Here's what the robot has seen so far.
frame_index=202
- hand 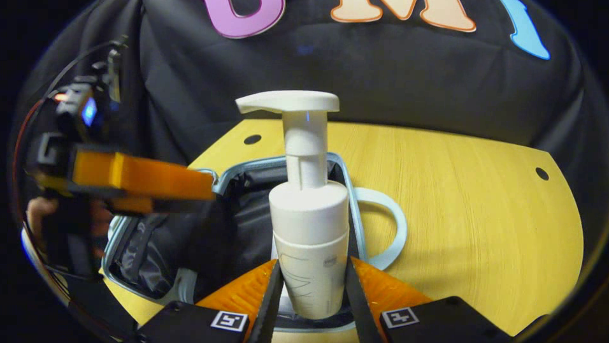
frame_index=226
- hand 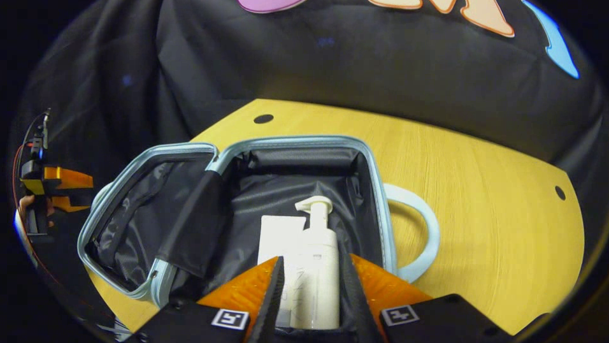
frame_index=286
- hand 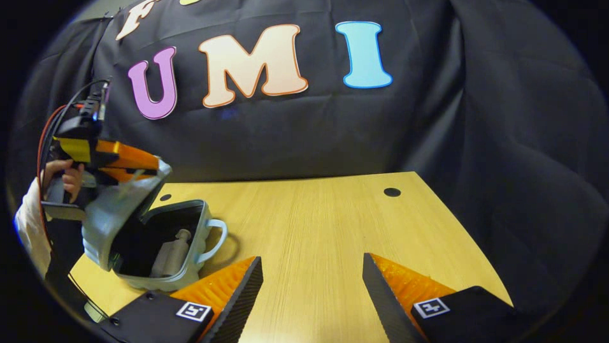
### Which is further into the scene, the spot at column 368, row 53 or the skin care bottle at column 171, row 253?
The spot at column 368, row 53

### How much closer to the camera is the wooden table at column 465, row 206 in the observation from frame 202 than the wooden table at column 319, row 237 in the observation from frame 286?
0.18 m

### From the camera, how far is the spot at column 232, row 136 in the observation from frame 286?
Approximately 0.71 m

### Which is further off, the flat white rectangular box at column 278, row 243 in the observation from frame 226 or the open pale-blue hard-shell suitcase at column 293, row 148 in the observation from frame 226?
The open pale-blue hard-shell suitcase

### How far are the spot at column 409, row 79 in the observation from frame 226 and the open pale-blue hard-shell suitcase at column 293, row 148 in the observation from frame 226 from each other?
Approximately 0.35 m

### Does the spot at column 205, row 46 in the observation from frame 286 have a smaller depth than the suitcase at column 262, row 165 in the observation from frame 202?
No

